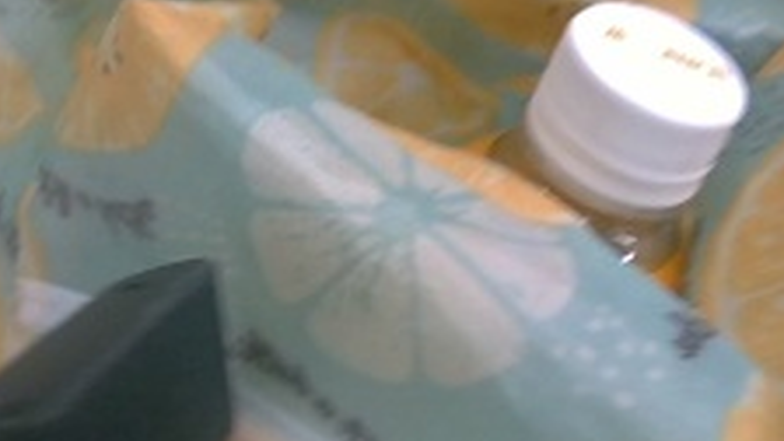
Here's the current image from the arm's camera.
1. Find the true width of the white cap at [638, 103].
0.03m
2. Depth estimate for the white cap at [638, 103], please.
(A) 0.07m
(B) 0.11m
(B) 0.11m
